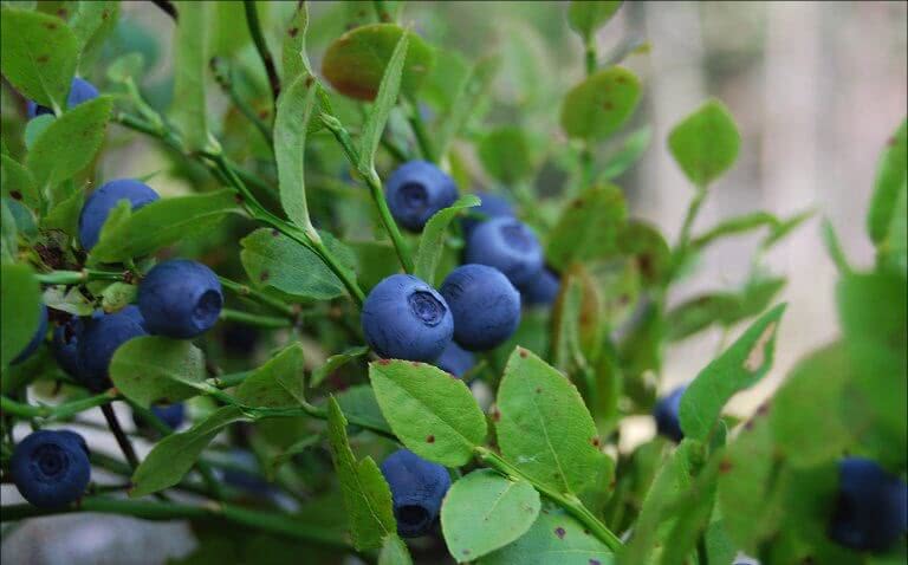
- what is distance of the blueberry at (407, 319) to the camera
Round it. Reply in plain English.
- From the look of it, the blueberry at (407, 319) is 13 centimetres from the camera.
